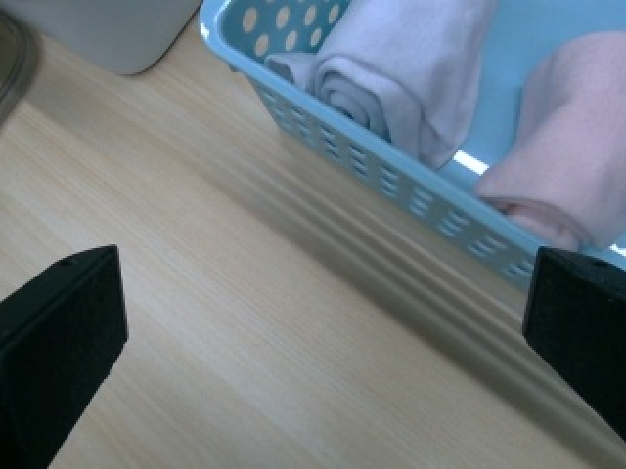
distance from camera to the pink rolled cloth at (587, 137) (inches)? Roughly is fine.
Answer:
6 inches
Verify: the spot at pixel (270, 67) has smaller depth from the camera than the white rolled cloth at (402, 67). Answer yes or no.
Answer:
No
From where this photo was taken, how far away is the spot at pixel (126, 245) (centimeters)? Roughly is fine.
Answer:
23 centimeters
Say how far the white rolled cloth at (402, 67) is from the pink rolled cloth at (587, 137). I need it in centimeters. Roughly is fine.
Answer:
7 centimeters
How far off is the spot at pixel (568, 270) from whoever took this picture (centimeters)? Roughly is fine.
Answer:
8 centimeters
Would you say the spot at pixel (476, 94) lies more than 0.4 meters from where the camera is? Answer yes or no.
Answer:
No
